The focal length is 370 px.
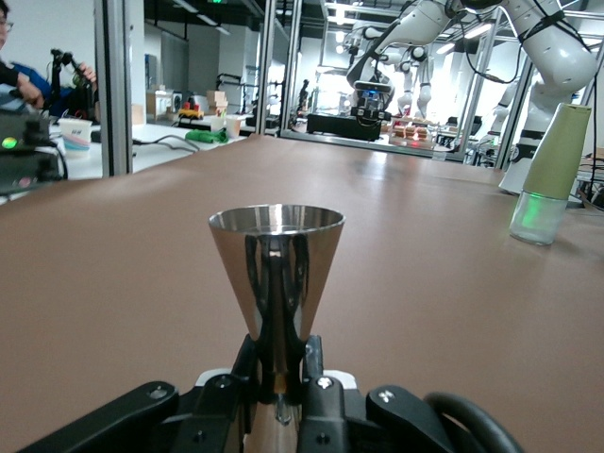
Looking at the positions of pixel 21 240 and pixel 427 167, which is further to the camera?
pixel 427 167

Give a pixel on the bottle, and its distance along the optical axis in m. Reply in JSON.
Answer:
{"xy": [550, 175], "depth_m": 0.602}

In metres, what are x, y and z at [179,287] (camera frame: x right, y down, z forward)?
(-0.121, 0.055, 0.354)

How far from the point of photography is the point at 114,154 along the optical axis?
0.65 metres

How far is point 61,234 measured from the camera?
43.3cm

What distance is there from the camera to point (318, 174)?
102.2 cm

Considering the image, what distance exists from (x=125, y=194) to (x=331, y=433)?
1.997 feet

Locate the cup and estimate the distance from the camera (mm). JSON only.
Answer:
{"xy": [276, 270], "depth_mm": 110}

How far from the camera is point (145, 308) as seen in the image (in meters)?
0.31

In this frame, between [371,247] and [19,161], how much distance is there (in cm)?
57.5

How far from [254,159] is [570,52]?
2.870ft

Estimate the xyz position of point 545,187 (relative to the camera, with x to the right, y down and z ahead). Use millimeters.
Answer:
(406, -73, 611)

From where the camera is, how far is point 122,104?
0.62m

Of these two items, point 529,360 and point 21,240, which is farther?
point 21,240

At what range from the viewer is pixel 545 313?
39.2 centimetres

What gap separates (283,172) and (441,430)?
92.3cm

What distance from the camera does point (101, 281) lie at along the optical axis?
1.133 ft

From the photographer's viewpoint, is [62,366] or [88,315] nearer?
[62,366]

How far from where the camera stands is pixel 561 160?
59.1 centimetres
